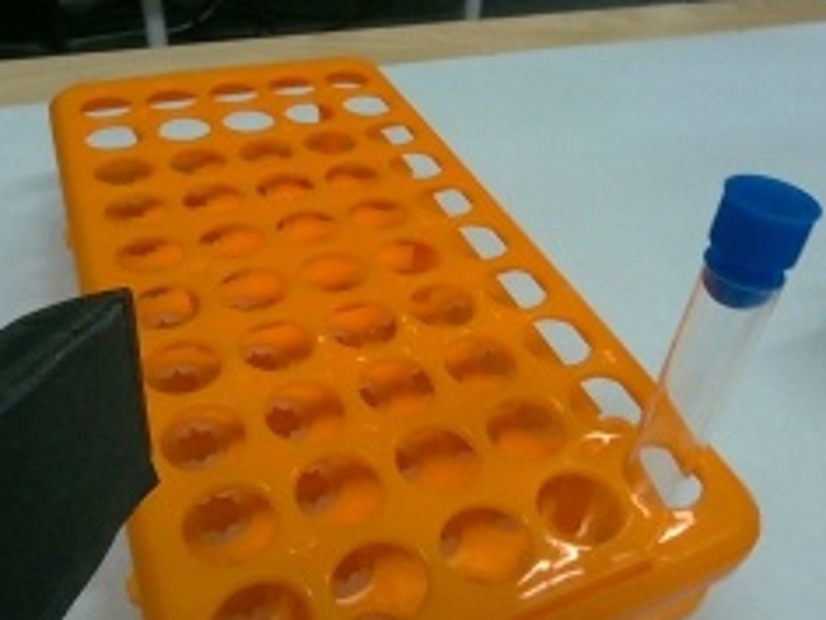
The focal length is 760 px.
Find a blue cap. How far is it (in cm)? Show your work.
Pixel: (768, 215)
Opposite edges: (718, 300), (782, 183)
Span in pixels = √((782 − 718)² + (300 − 183)²) = 133 px
Actual span ≈ 2.3 cm
Distance = focal length × actual span / span in pixels = 760 × 2.3 / 133 = 13.1 cm
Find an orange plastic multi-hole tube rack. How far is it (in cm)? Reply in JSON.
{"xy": [411, 544], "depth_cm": 14.9}
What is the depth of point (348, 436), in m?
0.168
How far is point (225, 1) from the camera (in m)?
2.054
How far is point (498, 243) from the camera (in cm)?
25.3
